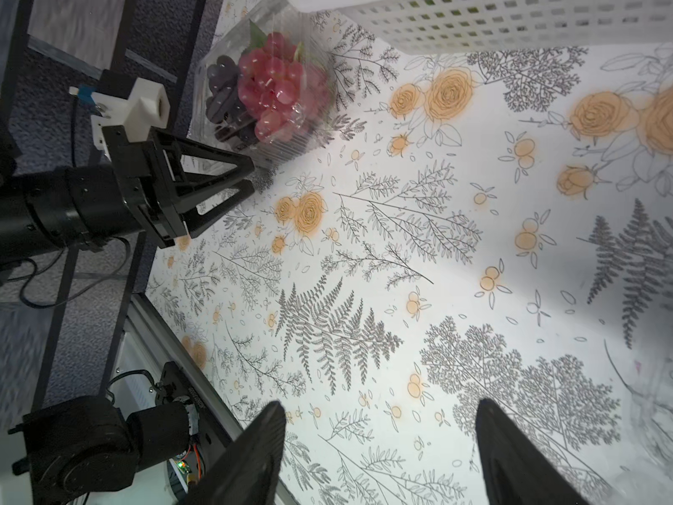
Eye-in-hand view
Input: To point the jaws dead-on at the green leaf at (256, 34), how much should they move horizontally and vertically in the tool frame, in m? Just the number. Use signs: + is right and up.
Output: (-0.123, 0.146)
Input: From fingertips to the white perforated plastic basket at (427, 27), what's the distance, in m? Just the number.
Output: 0.226
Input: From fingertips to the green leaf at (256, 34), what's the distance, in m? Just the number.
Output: 0.342
